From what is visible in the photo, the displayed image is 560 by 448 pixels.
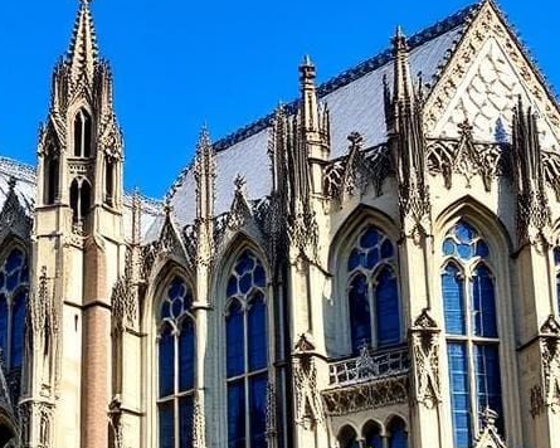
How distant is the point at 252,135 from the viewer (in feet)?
195

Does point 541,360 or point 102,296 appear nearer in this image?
point 541,360

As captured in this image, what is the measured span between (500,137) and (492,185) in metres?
2.67

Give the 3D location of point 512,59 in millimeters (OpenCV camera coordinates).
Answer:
(8215, -5814, 50771)

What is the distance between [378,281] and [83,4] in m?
18.9

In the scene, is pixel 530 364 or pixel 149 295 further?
pixel 149 295

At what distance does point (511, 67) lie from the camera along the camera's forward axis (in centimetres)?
5053

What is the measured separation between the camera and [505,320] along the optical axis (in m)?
44.5

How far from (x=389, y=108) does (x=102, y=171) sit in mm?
12735

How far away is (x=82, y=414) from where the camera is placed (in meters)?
50.4

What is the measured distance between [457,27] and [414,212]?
1037cm

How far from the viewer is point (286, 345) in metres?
45.9

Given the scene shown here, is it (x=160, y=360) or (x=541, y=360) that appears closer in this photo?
(x=541, y=360)

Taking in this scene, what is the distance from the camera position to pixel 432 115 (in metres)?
47.0

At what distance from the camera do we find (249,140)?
2335 inches

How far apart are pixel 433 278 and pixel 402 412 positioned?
13.5 feet

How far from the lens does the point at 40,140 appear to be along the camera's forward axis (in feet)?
178

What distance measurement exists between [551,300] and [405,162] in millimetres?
6022

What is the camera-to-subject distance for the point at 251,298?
48.9 m

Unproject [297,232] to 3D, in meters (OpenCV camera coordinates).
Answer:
(0.55, 0.26, 45.51)

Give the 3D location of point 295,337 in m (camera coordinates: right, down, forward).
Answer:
(0.46, 3.51, 44.38)
